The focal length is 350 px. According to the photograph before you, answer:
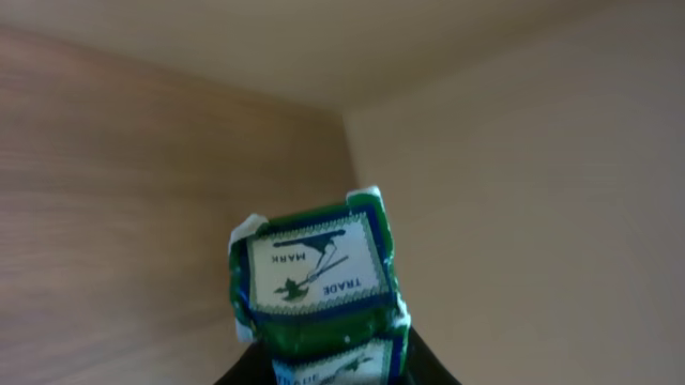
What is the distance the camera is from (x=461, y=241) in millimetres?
561

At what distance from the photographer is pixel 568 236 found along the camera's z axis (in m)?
0.49

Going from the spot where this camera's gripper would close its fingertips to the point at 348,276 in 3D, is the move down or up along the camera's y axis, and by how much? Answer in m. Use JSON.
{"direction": "up", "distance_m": 0.018}

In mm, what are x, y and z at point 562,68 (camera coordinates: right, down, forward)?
(322, -177, 496)

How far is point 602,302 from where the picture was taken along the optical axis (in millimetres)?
477

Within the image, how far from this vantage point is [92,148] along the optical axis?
0.28 meters

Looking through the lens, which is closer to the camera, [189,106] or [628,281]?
[189,106]

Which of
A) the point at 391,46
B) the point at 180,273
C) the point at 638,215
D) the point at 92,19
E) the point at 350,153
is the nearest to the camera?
the point at 92,19

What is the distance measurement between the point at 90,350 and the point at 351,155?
1.607ft

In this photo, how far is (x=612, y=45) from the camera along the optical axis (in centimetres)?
47.1

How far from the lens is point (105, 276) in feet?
0.87

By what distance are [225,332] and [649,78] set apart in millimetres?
609

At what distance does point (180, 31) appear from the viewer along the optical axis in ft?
0.99

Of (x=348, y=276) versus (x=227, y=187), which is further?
(x=227, y=187)

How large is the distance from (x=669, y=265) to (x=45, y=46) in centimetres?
71.2

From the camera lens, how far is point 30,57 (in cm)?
26.0

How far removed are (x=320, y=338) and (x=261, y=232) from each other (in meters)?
0.03

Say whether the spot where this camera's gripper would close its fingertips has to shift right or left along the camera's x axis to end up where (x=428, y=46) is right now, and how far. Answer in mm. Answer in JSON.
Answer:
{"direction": "right", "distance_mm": 116}

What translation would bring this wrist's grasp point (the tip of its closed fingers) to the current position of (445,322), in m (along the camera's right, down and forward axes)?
(0.175, 0.181, 0.475)

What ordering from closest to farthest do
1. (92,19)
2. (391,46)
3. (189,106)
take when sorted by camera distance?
(92,19)
(189,106)
(391,46)

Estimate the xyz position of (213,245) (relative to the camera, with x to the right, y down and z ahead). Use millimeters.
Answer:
(-129, 56, 356)

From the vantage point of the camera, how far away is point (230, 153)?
0.41m

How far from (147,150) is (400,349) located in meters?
0.33

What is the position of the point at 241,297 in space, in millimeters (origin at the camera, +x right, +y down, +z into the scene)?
(-20, 22, 71)

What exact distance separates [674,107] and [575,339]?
1.107 ft

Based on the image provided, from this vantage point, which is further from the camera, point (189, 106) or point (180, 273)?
point (189, 106)

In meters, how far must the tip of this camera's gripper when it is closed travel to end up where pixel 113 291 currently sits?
0.25
